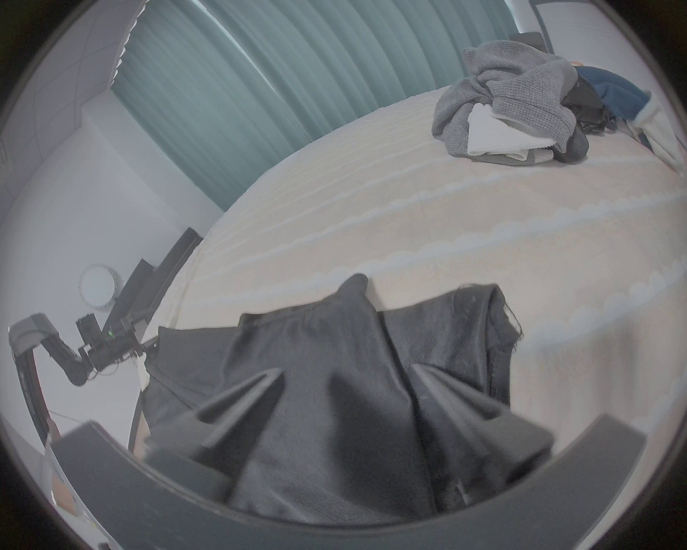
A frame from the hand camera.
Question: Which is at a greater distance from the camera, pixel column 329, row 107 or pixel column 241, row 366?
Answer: The farther one is pixel column 329, row 107.

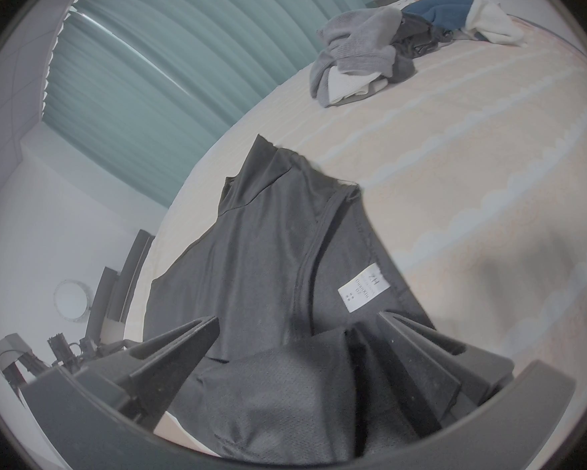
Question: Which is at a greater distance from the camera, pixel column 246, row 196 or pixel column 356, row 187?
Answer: The farther one is pixel column 246, row 196.

